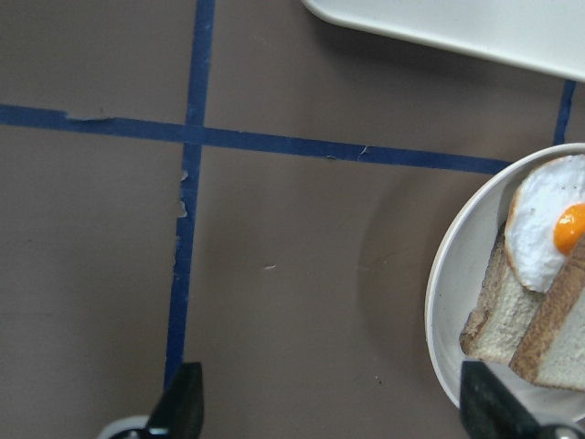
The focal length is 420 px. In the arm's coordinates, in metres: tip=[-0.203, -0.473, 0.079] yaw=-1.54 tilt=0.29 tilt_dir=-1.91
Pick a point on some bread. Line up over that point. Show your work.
Bread: at (549, 356)
Where the gripper would land: (273, 287)
Error right in the image ≈ 0.157 m
Error up in the image ≈ -0.043 m
Image right, in the arm's axes = (cos(yaw), sin(yaw)) = (cos(-1.54), sin(-1.54)) = (0.031, -1.000)
Image up, in the arm's axes = (-sin(yaw), cos(yaw)) = (1.000, 0.031)
Move = error right × image right + error up × image up = 0.157 × (0.031, -1.000) + (-0.043) × (1.000, 0.031) = (-0.038, -0.158) m
Goal = tip + move = (-0.203, -0.473) + (-0.038, -0.158) = (-0.241, -0.631) m
Distance to move = √((-0.038)² + (-0.158)²) = 0.163 m
Lined up before moving (within 0.02 m)? 0.163 ≥ 0.02, so no
